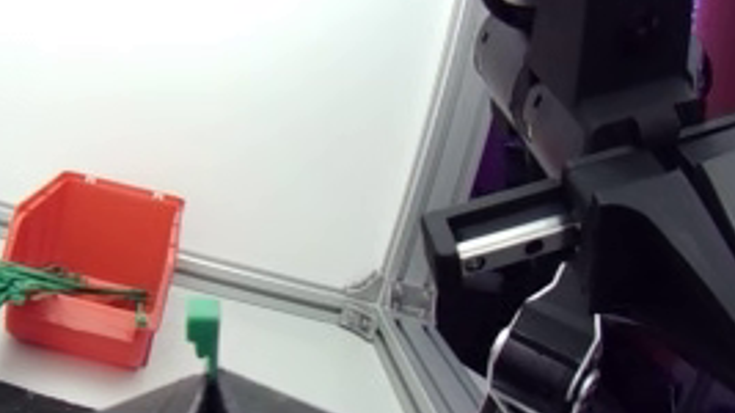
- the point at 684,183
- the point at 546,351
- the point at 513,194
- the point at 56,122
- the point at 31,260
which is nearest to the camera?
the point at 684,183

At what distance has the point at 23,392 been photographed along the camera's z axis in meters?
0.40

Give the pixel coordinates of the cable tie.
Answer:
(199, 331)

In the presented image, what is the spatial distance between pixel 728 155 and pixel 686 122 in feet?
0.07

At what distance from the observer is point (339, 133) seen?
31.89 inches

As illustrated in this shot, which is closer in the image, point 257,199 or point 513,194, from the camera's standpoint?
point 513,194

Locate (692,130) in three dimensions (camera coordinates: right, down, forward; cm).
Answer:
(11.0, -2.5, 18.8)

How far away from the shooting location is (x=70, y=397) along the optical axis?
1.422 feet

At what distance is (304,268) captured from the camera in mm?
837

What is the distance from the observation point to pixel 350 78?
79.8 cm

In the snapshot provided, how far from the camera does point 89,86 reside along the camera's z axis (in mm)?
730

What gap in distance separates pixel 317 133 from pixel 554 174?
0.60 metres

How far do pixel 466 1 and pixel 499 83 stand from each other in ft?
1.83

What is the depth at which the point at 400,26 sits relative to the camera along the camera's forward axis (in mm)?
798

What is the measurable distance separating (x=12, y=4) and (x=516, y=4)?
0.70 meters

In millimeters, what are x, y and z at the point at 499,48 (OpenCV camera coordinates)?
(60, -68, 263)

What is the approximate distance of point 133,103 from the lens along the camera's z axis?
0.75 meters

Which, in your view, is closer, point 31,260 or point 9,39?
point 31,260
